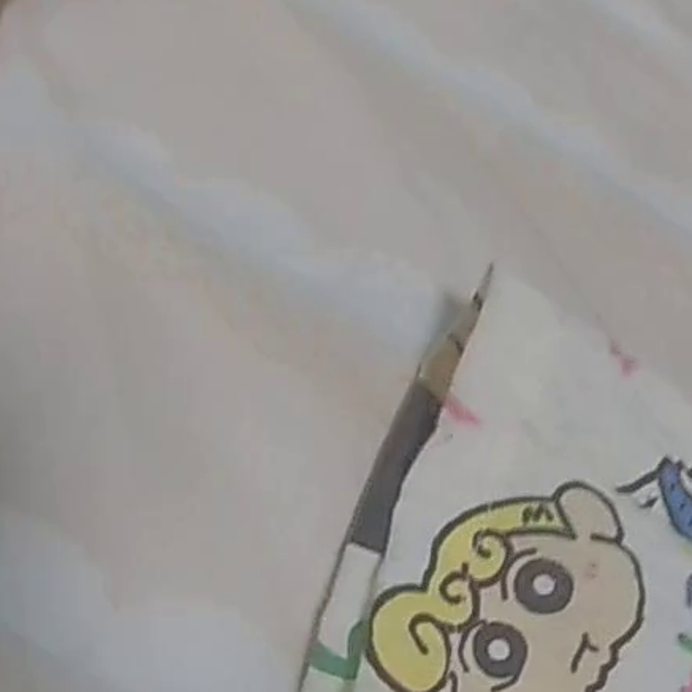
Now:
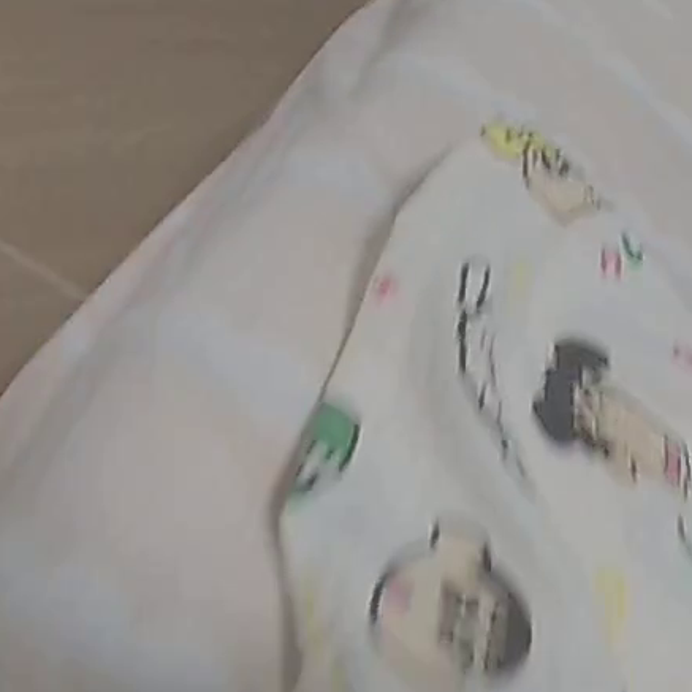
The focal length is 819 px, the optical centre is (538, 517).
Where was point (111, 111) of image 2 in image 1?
out of view
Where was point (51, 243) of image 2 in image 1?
out of view
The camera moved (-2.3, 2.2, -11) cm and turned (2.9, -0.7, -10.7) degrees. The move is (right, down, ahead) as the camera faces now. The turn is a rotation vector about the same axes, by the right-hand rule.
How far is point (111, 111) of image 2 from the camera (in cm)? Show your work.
Same point in image 1: out of view, so can't triangulate
Depth by eye: about 63.9 cm
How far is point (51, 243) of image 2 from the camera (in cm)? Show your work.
Same point in image 1: out of view, so can't triangulate
Depth by eye: about 57.9 cm
